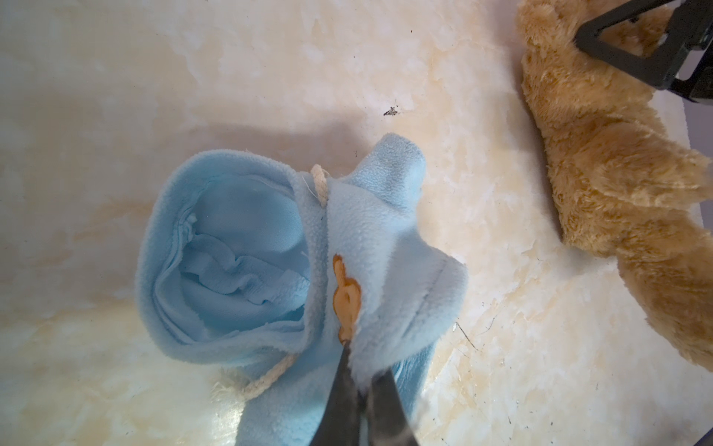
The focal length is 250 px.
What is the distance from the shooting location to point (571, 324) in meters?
0.27

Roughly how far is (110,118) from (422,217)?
0.21 meters

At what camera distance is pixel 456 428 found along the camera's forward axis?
20.7 centimetres

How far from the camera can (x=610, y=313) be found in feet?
0.98

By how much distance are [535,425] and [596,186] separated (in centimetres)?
21.9

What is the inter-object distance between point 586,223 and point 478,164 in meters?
0.12

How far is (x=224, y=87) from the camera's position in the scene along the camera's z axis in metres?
0.16

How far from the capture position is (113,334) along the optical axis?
13.5 cm

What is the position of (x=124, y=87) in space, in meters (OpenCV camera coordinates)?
(-0.139, -0.068, 0.145)

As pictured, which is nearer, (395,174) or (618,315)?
(395,174)

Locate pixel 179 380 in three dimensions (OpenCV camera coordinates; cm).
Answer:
(-10.5, 9.1, 14.3)

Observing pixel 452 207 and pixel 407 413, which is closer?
pixel 407 413

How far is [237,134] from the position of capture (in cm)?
16.5

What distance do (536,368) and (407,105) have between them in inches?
10.60

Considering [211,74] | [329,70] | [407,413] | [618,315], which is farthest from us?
[618,315]

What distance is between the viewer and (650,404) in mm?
312

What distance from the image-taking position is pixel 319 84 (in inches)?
7.42
